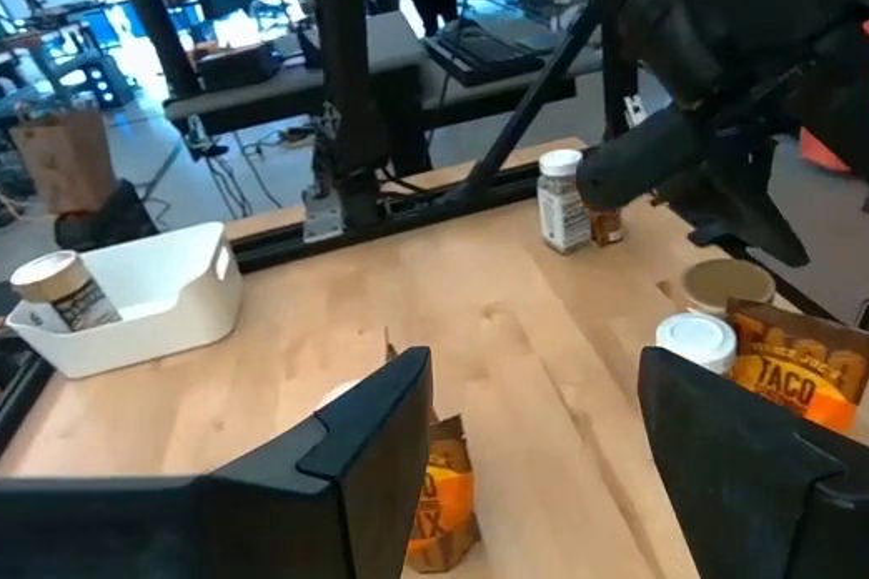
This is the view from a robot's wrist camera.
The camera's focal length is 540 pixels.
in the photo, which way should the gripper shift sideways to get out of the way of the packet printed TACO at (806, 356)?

left

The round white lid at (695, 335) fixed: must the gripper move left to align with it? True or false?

false

